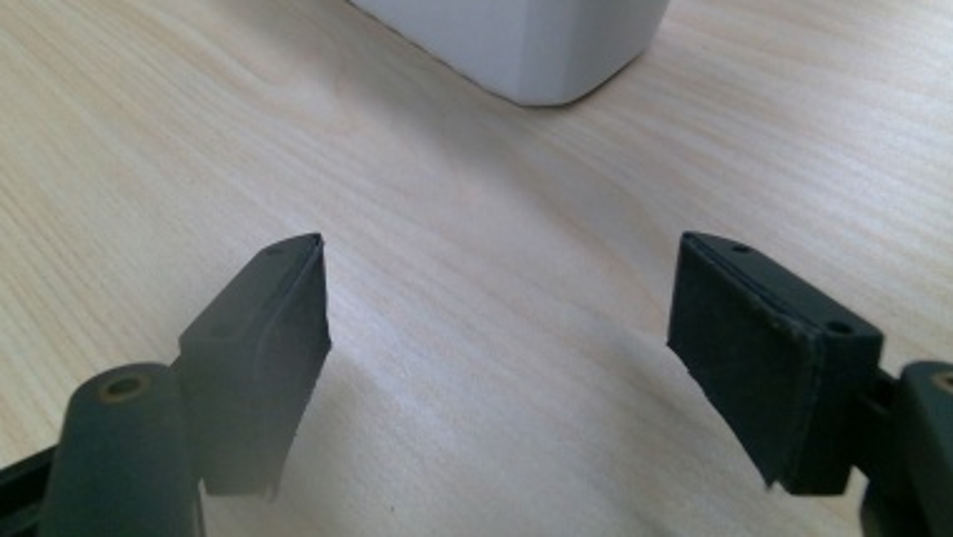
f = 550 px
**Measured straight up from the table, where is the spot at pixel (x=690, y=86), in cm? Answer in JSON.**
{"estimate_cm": 0.0}

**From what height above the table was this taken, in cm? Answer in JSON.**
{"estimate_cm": 11.0}

